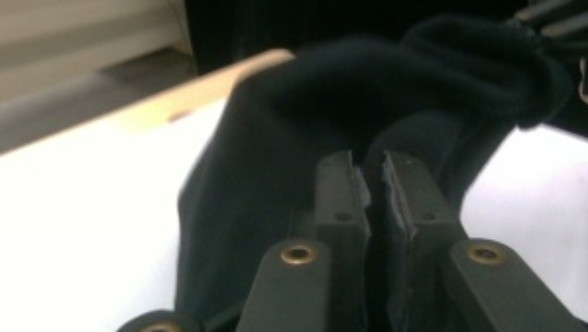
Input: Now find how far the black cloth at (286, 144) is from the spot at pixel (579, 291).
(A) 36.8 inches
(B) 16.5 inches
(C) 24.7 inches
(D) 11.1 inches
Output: D
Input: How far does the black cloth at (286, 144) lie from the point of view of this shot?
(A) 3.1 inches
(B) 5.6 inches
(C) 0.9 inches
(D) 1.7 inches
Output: B
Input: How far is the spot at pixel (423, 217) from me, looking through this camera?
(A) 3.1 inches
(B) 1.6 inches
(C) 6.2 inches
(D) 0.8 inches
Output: A
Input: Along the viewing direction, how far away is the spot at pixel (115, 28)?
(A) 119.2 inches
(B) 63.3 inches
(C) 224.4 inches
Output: B
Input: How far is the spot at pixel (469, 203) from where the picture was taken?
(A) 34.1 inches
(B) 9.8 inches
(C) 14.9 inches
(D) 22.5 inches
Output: C
